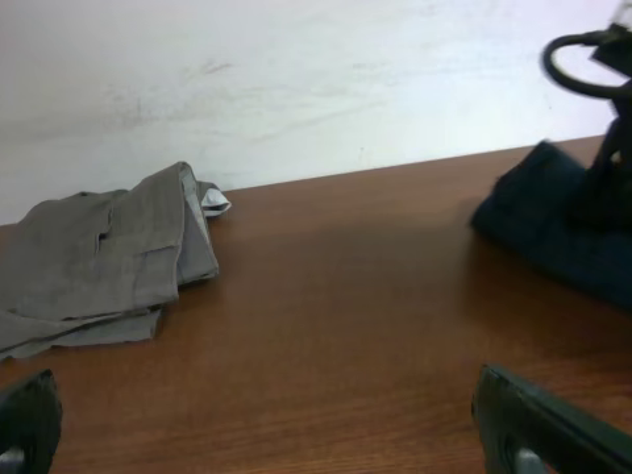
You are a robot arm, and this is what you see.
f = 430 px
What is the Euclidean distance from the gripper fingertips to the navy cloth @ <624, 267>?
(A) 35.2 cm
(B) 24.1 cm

A

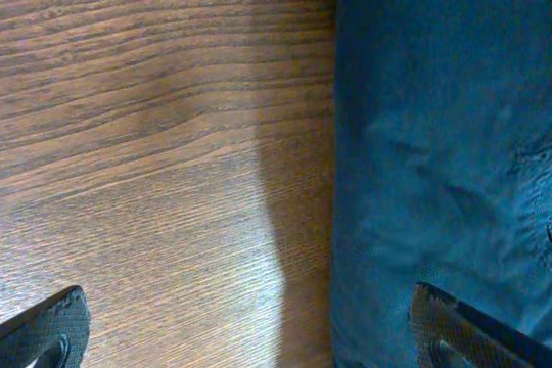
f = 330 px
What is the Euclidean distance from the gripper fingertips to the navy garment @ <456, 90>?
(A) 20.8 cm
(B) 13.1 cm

B

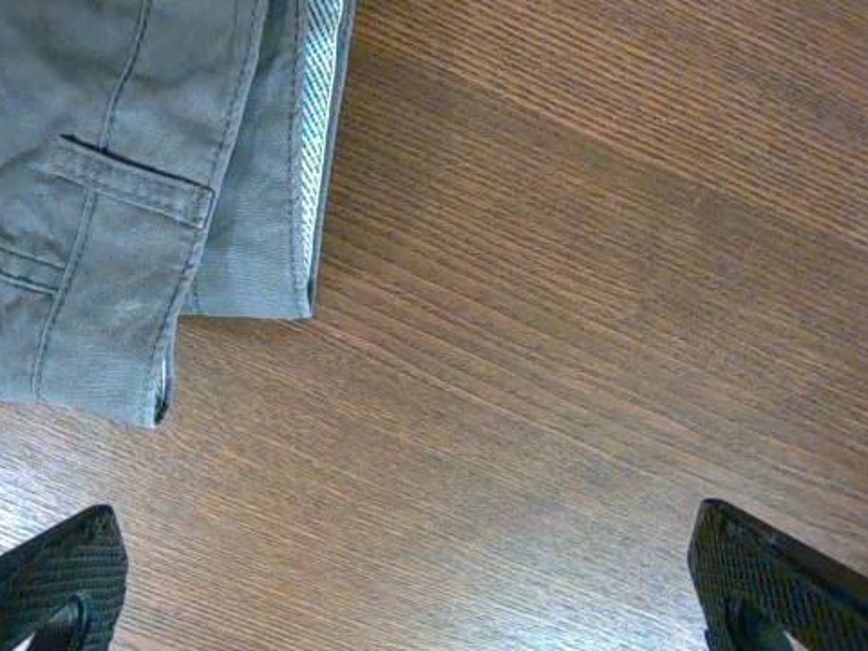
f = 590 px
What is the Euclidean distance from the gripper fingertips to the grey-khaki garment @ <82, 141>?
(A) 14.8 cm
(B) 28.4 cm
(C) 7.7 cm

A

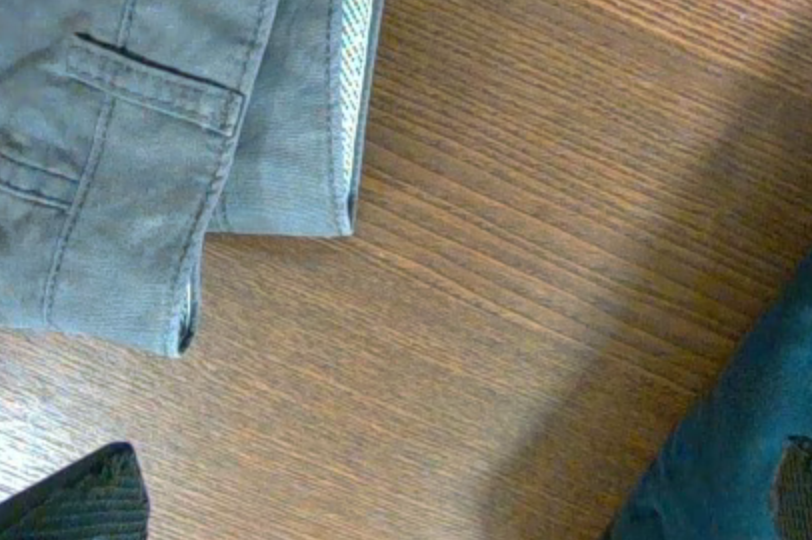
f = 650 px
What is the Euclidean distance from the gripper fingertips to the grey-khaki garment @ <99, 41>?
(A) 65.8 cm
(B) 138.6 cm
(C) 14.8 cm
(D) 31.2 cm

C

